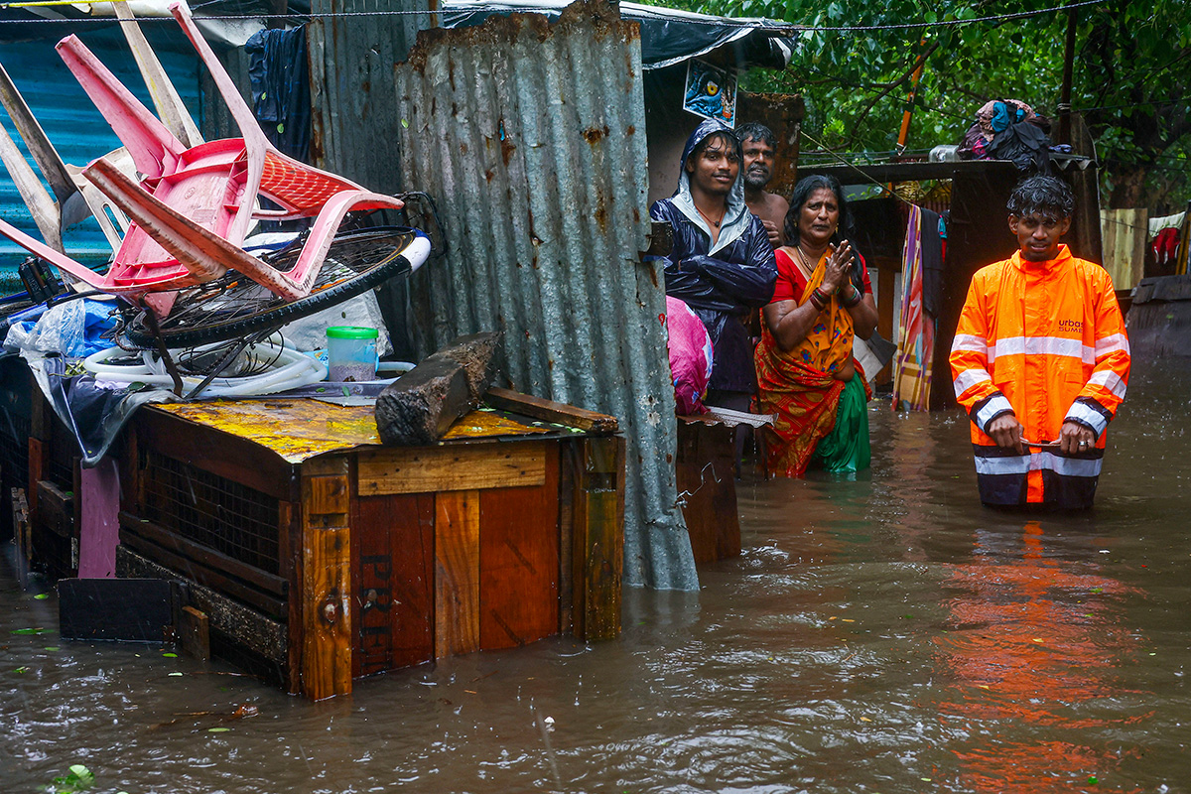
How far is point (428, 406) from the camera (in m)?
2.898
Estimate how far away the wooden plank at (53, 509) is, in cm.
423.4
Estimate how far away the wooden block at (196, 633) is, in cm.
326.6
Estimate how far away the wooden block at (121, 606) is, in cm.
342.8
